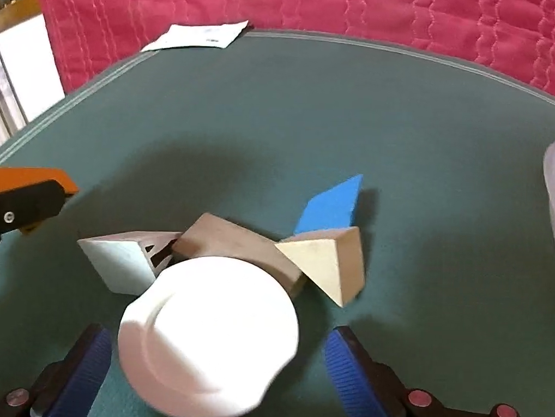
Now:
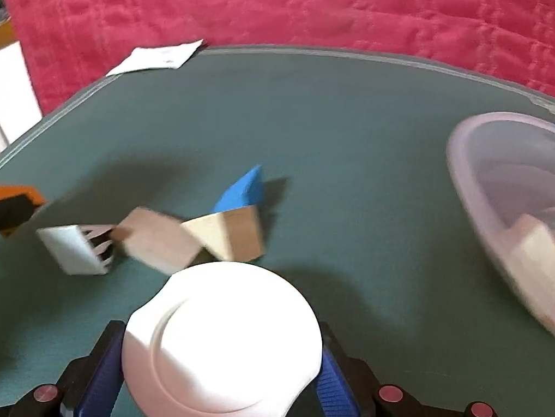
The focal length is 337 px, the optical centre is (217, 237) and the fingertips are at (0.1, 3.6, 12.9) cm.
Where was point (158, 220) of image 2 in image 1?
[233, 232]
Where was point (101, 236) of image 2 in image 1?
[163, 251]
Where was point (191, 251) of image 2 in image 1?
[287, 276]
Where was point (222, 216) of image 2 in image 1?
[333, 242]
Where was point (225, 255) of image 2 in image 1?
[333, 289]
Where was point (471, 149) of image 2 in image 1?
out of view
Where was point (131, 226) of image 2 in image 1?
[201, 238]
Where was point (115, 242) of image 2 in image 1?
[179, 256]
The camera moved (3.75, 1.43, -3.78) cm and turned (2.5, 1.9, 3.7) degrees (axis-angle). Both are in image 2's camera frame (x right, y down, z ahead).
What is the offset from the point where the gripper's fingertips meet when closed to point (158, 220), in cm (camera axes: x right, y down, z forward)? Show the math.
In image 1: (233, 232)
Lens distortion: small
Without the rotation = (233, 232) rotated by (-2.5, -1.9, -3.7) degrees = (222, 246)
Parallax in x = 222 - 158 = 64 px
Pixels from centre = 222 - 217 = 5 px
Depth = (focal length · move right - pixels from centre · move ahead) / parallax = (337 · 3.75 - 5 · (-3.78)) / 64 = (1263.75 - (-18.9)) / 64 = 1282.65 / 64 = 20.0 cm
Right of the camera = (x - centre x) · depth / focal length = (158 - 217) · 20.0 / 337 = -3.5 cm
Down from the camera = (y - centre y) · depth / focal length = (220 - 237) · 20.0 / 337 = -1.0 cm
From the fingertips = (right, down, depth) - fingertips = (-3.5, -1.0, 20.0) - (0.1, 3.6, 12.9) = (-3.6, -4.6, 7.1) cm
Between the fingers? no
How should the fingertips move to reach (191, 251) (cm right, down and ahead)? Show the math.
In image 1: (287, 276)
Lens distortion: small
Without the rotation = (287, 276) rotated by (-2.5, -1.9, -3.7) degrees = (279, 286)
Parallax in x = 279 - 191 = 88 px
Pixels from centre = 279 - 217 = 62 px
Depth = (focal length · move right - pixels from centre · move ahead) / parallax = (337 · 3.75 - 62 · (-3.78)) / 88 = (1263.75 - (-234.36)) / 88 = 1498.11 / 88 = 17.0 cm
Right of the camera = (x - centre x) · depth / focal length = (191 - 217) · 17.0 / 337 = -1.3 cm
Down from the camera = (y - centre y) · depth / focal length = (251 - 237) · 17.0 / 337 = 0.7 cm
From the fingertips = (right, down, depth) - fingertips = (-1.3, 0.7, 17.0) - (0.1, 3.6, 12.9) = (-1.4, -2.9, 4.1) cm
Between the fingers? no
